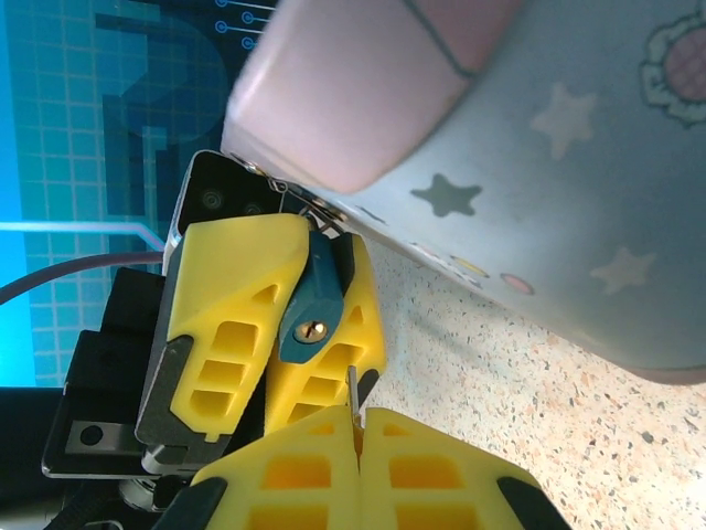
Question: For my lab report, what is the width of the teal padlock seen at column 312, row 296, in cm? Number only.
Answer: 1.2

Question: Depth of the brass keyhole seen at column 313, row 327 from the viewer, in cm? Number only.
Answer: 10.4

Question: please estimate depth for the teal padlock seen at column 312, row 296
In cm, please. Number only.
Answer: 9.9

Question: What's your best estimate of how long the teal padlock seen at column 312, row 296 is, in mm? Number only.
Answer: 29

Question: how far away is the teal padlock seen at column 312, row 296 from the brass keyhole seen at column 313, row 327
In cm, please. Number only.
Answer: 0.9

